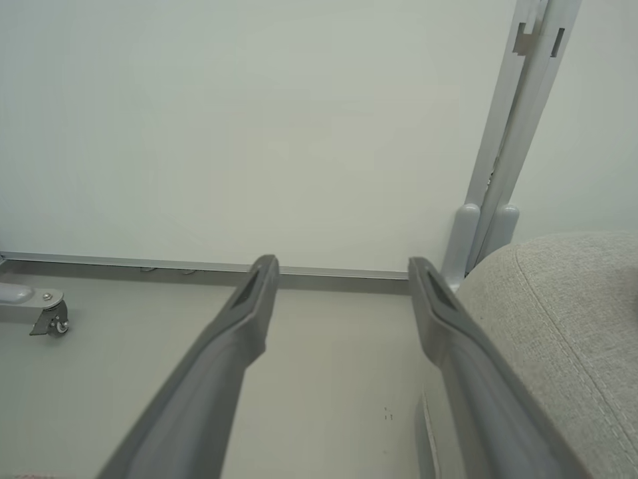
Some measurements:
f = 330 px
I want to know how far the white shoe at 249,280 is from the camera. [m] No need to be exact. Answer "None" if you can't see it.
None

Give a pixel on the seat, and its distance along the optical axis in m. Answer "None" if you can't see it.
571,332, 0.21m

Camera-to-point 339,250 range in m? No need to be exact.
0.66

